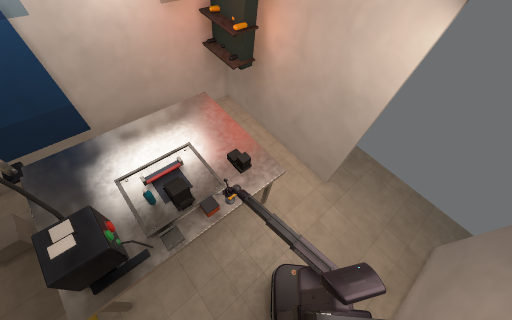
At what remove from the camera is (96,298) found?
4.629 feet

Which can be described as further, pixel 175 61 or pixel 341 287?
pixel 175 61

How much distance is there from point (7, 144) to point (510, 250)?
15.615ft

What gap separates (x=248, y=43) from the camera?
2630 mm

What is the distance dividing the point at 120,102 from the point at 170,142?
116.7 cm

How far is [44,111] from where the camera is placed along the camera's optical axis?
222.9cm

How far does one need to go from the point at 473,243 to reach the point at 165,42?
4065mm

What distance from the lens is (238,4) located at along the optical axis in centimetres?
230.0

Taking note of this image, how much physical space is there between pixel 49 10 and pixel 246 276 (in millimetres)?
3052

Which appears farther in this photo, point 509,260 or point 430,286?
point 430,286

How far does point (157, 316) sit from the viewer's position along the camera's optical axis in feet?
6.772

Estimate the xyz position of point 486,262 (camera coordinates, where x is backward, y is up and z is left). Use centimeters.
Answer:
(-187.1, -89.2, -200.7)

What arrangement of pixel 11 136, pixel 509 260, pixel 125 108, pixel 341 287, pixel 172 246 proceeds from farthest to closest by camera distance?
pixel 125 108 > pixel 11 136 > pixel 509 260 > pixel 172 246 > pixel 341 287

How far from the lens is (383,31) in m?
1.649

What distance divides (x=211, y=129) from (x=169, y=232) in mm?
1132

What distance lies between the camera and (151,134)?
2.218 meters

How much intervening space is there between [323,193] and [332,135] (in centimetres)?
89.2

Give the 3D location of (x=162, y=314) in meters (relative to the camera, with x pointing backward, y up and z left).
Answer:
(-2.077, -1.493, 0.903)

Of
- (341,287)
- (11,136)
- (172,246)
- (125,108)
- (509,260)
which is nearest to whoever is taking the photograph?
(341,287)

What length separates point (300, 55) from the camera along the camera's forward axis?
233.5 cm

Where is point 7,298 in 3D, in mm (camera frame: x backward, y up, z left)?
(-2025, -1305, 2341)

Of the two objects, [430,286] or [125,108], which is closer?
[430,286]

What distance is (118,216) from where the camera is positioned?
5.644 ft
